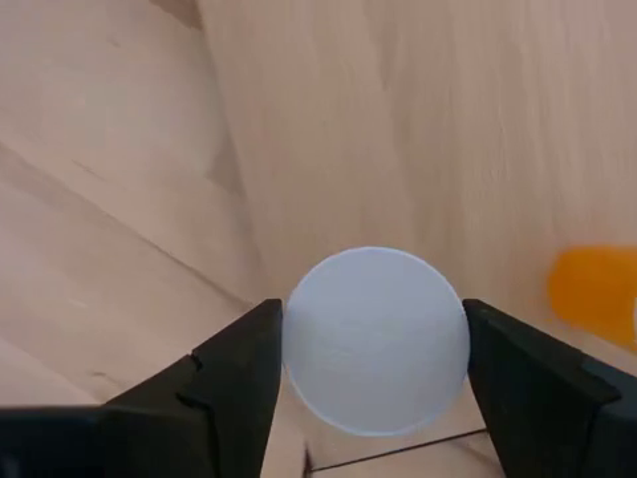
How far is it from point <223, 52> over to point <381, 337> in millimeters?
151 mm

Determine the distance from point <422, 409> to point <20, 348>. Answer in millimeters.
243 mm

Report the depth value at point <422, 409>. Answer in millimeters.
96 mm

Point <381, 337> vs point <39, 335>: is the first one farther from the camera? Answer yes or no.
no

